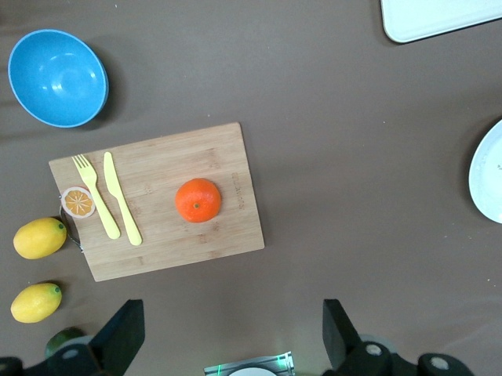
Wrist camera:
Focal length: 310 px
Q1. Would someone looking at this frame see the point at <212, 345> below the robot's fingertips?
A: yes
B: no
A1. A: yes

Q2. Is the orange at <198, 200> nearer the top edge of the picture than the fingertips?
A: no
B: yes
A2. B: yes

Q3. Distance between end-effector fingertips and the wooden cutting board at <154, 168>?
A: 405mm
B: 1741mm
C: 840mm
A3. A: 405mm

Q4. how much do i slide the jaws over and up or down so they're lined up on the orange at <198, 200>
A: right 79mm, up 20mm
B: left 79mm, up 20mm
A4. B: left 79mm, up 20mm

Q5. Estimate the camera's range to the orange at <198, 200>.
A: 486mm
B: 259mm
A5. A: 486mm

